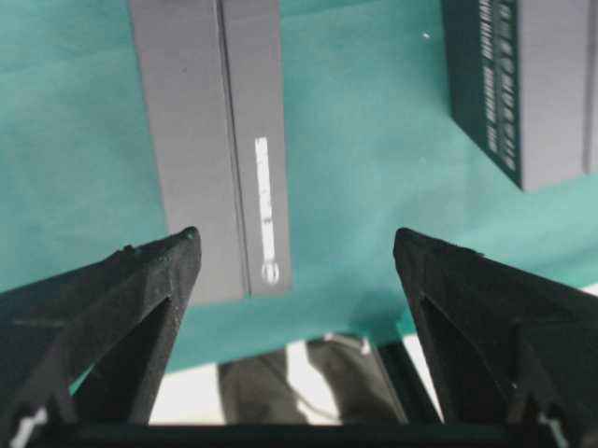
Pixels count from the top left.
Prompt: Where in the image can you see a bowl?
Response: bowl not visible

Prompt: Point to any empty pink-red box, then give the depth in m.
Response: no empty pink-red box visible

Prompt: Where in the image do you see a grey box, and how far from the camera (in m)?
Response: <220, 140>, 0.23 meters

